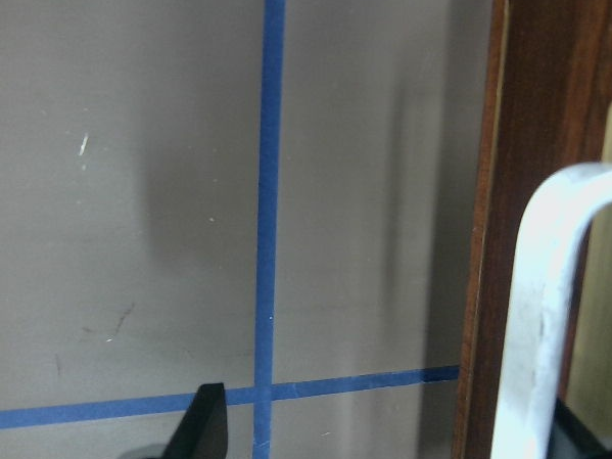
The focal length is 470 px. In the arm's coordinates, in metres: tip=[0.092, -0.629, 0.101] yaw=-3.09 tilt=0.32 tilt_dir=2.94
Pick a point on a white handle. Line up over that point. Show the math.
White handle: at (552, 312)
Going straight down, the gripper lands at: (293, 291)
Gap right in the image ≈ 0.037 m
Gap up in the image ≈ 0.038 m (measured parallel to the ground, though from here the point appears below the landing spot)
Image right, in the arm's axes = (cos(yaw), sin(yaw)) = (cos(-3.09), sin(-3.09)) = (-0.999, -0.052)
Image up, in the arm's axes = (-sin(yaw), cos(yaw)) = (0.052, -0.999)
Move = gap right × image right + gap up × image up = 0.037 × (-0.999, -0.052) + 0.038 × (0.052, -0.999) = (-0.035, -0.040) m
New position = tip + move = (0.092, -0.629) + (-0.035, -0.040) = (0.057, -0.669) m
Distance to move = √((-0.035)² + (-0.040)²) = 0.053 m
Lined up before moving (within 0.02 m)? 0.053 ≥ 0.02, so no
